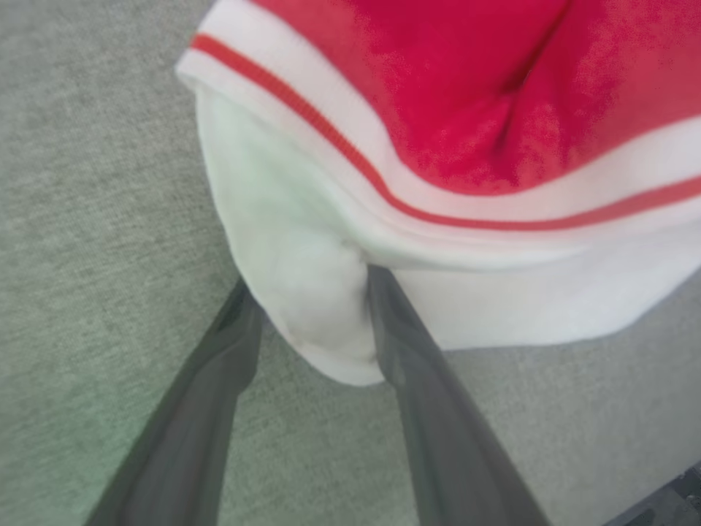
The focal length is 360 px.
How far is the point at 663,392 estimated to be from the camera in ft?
0.432

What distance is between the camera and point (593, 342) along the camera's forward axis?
0.119 meters

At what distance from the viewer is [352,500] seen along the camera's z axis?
0.359 ft

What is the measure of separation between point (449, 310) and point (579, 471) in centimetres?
8.6

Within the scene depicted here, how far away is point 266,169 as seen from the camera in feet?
0.265

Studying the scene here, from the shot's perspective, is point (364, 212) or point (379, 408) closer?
point (364, 212)

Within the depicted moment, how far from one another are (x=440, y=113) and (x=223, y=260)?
0.066 meters

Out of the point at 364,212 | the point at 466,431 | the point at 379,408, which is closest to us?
the point at 466,431

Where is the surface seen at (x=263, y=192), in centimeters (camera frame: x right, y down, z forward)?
(-2.0, -1.7, 8.2)

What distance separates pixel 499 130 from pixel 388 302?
0.054 meters

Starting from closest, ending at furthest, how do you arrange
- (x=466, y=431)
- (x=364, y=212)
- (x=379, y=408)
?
(x=466, y=431), (x=364, y=212), (x=379, y=408)

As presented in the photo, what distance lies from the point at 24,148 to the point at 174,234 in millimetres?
38

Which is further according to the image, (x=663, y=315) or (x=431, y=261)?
(x=663, y=315)

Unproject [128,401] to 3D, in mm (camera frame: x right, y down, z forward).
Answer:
(-56, 35, 87)

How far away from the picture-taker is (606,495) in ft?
0.440

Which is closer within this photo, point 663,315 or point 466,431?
point 466,431

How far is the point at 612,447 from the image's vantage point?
0.131 m

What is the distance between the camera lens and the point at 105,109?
77 millimetres

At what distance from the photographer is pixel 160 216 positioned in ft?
0.270

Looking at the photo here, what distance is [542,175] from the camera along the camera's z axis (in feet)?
0.314

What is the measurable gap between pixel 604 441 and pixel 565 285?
68 mm

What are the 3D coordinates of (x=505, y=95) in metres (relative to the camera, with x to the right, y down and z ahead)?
(0.041, -0.045, 0.094)

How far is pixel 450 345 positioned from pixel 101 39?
0.393ft
